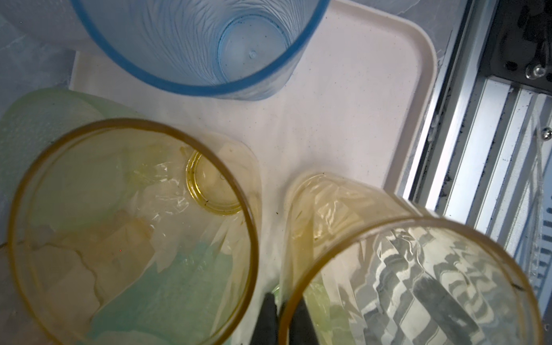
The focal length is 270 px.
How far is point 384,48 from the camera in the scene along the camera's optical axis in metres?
0.21

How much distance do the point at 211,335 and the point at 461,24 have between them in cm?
26.6

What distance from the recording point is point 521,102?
0.704 ft

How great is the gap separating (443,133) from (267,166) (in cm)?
15.4

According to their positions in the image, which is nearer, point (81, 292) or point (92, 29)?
point (92, 29)

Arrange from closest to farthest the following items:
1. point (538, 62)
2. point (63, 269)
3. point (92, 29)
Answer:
point (92, 29), point (63, 269), point (538, 62)

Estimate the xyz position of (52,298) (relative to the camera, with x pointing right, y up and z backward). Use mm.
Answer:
(-79, -41, -100)

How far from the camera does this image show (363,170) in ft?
0.73

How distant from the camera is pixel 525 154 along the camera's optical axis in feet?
0.72

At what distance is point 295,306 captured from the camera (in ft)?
0.28

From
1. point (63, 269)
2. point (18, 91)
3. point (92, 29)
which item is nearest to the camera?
point (92, 29)

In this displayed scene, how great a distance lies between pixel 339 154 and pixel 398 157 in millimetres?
49

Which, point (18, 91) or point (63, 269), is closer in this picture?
point (63, 269)

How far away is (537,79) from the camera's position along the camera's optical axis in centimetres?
20.3

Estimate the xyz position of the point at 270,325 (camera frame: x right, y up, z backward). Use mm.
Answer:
(-2, -41, -79)

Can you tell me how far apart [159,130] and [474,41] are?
25.0 centimetres

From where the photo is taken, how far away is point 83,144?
9.2 centimetres

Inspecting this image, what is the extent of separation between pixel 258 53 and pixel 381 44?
0.10 metres

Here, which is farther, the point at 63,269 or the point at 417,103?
the point at 417,103

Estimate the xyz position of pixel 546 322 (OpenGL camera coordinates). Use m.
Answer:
(0.245, -0.126, -0.242)

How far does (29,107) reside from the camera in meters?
0.15

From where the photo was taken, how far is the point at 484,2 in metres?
0.20

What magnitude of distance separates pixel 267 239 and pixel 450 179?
16.7cm
